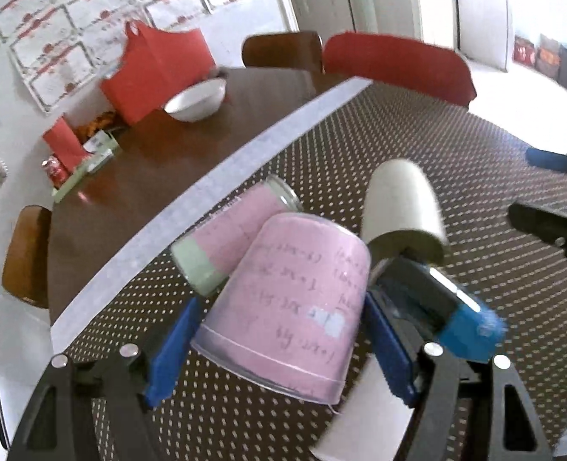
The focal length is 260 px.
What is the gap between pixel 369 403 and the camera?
5.45 inches

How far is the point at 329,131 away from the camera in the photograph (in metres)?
0.41

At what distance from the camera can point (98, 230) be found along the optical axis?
1.406 ft

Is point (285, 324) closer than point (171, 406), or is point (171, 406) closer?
point (285, 324)

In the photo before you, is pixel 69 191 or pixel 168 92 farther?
pixel 168 92

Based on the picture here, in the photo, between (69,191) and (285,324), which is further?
(69,191)

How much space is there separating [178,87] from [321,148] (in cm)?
73.1

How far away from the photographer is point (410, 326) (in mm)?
86

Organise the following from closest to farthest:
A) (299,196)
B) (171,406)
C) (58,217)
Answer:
1. (171,406)
2. (299,196)
3. (58,217)

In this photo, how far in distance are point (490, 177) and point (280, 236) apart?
0.34 m

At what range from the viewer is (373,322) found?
0.10 meters

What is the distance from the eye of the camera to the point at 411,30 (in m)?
1.42

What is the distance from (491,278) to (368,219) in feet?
0.51

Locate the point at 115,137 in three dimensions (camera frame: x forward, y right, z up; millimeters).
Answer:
(749, -596, 330)

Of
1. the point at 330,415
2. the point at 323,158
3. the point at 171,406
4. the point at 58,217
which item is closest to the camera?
the point at 330,415

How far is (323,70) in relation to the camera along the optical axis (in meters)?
0.72

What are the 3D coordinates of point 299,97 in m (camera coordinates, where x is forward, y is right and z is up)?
(0.521, 0.037, 0.292)

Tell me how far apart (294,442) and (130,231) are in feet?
1.29

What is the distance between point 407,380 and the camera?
6.6cm

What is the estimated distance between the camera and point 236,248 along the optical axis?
24.7 cm

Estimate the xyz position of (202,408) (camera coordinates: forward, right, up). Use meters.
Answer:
(0.204, -0.079, -0.174)

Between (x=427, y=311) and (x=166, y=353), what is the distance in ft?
0.54

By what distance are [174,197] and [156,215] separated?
45 millimetres
